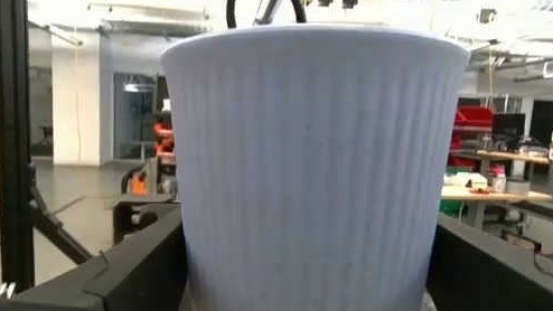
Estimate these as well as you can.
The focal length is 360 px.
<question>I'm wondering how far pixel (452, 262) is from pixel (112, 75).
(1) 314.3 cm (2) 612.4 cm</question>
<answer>2</answer>
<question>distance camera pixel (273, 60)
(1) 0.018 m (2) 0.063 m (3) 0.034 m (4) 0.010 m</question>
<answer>2</answer>
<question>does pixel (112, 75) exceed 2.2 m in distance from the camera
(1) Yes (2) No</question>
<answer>1</answer>
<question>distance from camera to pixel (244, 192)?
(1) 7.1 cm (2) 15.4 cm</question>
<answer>1</answer>
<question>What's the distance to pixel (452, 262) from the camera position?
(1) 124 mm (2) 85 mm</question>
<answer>2</answer>
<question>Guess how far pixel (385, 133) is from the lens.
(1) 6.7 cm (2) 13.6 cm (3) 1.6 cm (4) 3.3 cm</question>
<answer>1</answer>
